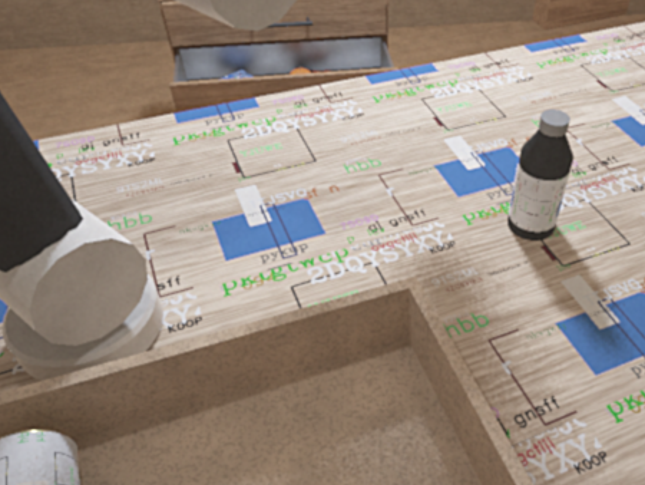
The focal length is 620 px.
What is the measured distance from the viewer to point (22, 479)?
0.462 meters

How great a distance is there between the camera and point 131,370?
0.518 meters

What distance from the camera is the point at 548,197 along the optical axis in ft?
2.112

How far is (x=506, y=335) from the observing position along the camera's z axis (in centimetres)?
59.6

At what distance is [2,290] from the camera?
1.784 ft

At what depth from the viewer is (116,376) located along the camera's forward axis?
517mm

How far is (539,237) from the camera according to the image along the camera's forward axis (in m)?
0.685

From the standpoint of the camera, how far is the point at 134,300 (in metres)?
0.590

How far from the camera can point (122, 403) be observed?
1.776ft
